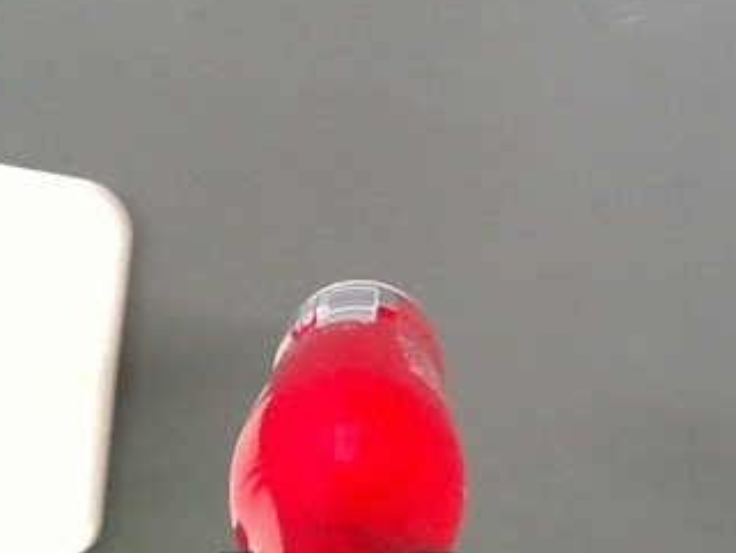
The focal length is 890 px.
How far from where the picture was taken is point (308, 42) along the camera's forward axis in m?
0.529

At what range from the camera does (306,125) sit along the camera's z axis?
538 millimetres

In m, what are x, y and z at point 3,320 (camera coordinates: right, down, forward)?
(-0.218, 0.026, 0.531)

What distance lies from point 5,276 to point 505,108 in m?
0.314

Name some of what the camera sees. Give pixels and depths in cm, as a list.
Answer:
- bottle (349, 462): 16.2 cm

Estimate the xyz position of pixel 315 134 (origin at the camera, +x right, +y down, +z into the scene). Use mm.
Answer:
(-32, -86, 539)

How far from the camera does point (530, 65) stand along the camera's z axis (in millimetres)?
529

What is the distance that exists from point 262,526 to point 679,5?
0.463m

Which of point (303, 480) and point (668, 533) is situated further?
point (668, 533)

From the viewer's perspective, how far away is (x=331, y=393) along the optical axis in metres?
0.177

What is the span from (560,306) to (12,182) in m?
0.337

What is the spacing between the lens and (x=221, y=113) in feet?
1.766

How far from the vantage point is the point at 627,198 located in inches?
21.36

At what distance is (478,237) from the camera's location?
0.548 meters

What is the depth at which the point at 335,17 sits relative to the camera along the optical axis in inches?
20.71

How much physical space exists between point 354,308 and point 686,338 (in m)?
0.384

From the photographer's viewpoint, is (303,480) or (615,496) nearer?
(303,480)
